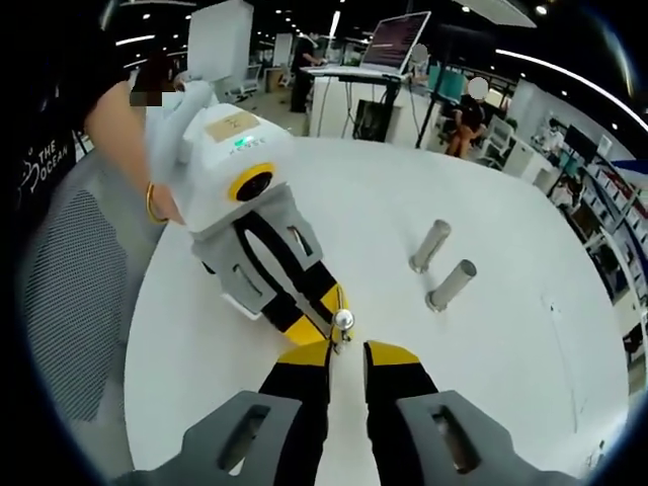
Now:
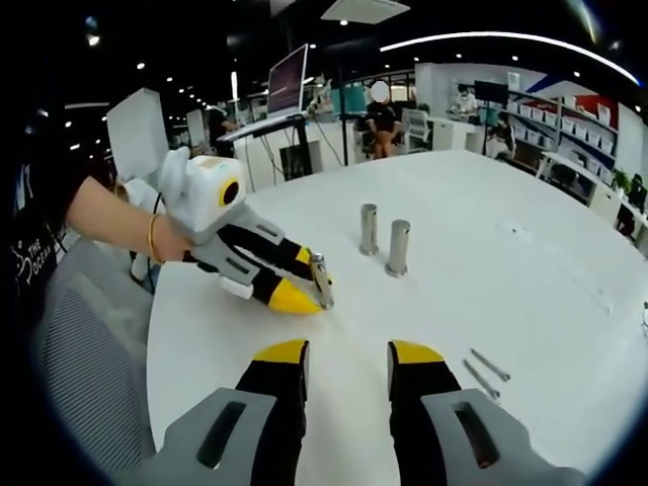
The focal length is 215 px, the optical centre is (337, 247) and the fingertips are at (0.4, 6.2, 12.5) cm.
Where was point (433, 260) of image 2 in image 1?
[474, 307]
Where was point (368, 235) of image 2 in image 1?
[426, 251]
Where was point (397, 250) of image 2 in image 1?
[449, 286]
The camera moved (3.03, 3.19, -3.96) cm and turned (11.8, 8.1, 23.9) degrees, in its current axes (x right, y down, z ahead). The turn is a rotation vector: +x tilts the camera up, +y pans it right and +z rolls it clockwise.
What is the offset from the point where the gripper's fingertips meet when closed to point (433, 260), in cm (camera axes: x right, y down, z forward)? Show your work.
Same point in image 1: (474, 307)
Lens distortion: significant, but it mostly cancels in the depth
Corrected for the turn = (474, 307) rotated by (-11.8, -8.1, -23.9) degrees = (461, 295)
Shift in y = 295 - 260 = 35 px
Pixels from centre = 295 - 247 = 48 px
Depth = (focal length · move down - pixels from centre · move ahead) / shift = (215 · 3.19 - 48 · (-3.96)) / 35 = (685.85 - (-190.08)) / 35 = 875.93 / 35 = 25.0 cm
Right of the camera ≈ 12.0 cm
Down from the camera ≈ 1.7 cm
From the fingertips = (right, down, depth) - fingertips = (12.0, 1.7, 25.0) - (0.4, 6.2, 12.5) = (11.6, -4.5, 12.5) cm
Between the fingers? no
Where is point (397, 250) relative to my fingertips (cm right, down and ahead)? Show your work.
Same point in image 1: (449, 286)
Lens distortion: significant, but it mostly cancels in the depth
Corrected for the turn = (449, 286) rotated by (-11.8, -8.1, -23.9) degrees = (431, 286)
Shift in y = 286 - 250 = 36 px
Pixels from centre = 286 - 247 = 39 px
Depth = (focal length · move down - pixels from centre · move ahead) / shift = (215 · 3.19 - 39 · (-3.96)) / 36 = (685.85 - (-154.44)) / 36 = 840.29 / 36 = 23.3 cm
Right of the camera = (x - centre x) · depth / focal length = (397 - 337) · 23.3 / 215 = 6.5 cm
Down from the camera = (y - centre y) · depth / focal length = (250 - 247) · 23.3 / 215 = 0.3 cm
From the fingertips = (right, down, depth) - fingertips = (6.5, 0.3, 23.3) - (0.4, 6.2, 12.5) = (6.1, -5.9, 10.8) cm
Between the fingers? no
